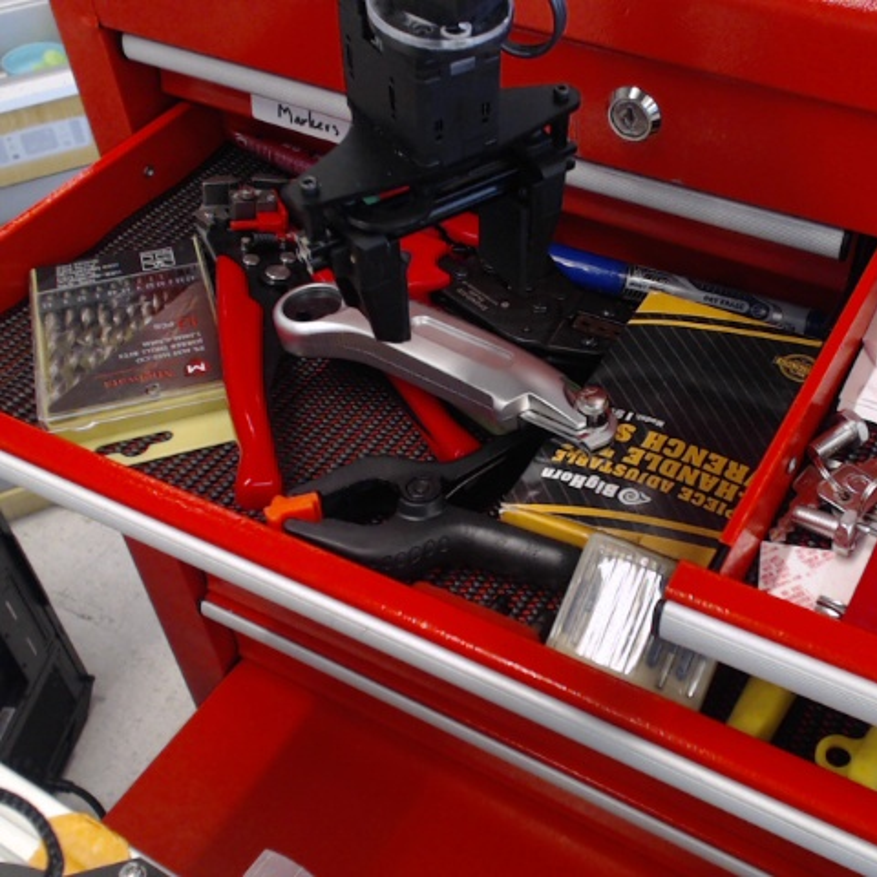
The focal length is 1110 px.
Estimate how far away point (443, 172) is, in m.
0.332
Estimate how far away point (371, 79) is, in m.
0.326
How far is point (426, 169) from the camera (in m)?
0.328
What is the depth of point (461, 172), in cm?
33.5
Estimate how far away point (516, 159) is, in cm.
36.7
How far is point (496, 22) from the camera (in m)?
0.303
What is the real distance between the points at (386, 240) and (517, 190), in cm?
5.1
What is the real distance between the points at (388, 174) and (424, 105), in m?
0.027
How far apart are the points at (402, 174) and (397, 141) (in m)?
0.010
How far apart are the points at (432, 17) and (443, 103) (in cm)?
2.6
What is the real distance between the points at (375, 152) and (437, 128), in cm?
2.5
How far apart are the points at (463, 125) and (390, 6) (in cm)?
4.0
